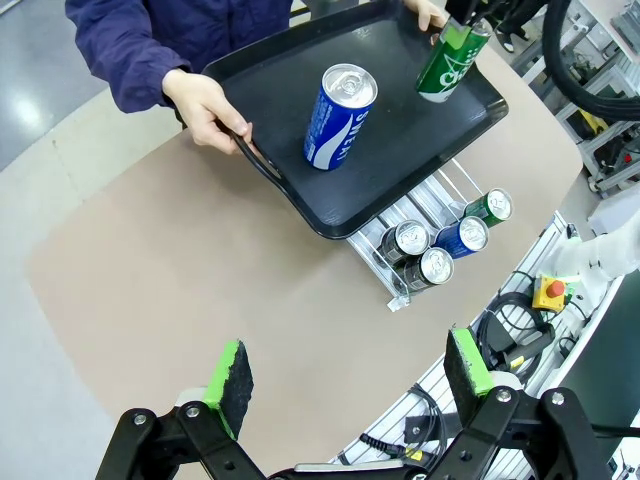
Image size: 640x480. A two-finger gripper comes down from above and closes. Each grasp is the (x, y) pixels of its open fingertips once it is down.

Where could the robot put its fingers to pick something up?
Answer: [[310, 87], [377, 113]]

